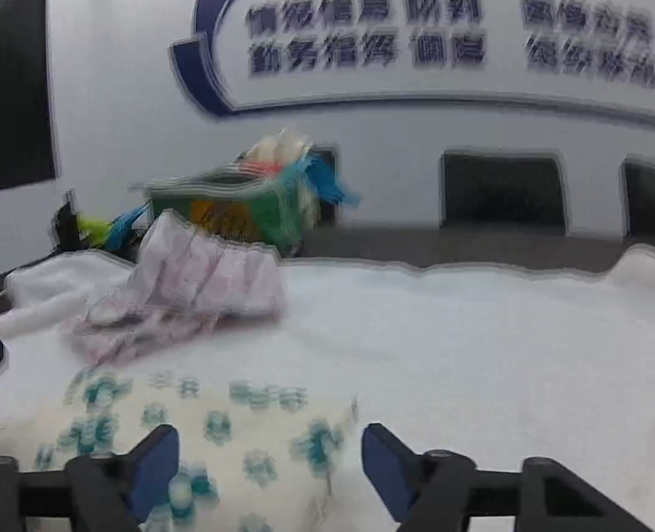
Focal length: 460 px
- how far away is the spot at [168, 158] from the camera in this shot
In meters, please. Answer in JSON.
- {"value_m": 2.868}
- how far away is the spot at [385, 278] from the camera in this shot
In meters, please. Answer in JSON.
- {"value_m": 0.614}
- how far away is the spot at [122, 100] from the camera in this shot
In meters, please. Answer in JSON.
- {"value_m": 2.845}
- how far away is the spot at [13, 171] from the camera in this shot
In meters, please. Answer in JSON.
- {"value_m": 2.110}
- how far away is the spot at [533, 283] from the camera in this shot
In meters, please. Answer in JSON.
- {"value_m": 0.579}
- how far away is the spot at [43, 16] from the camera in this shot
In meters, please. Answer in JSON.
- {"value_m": 2.156}
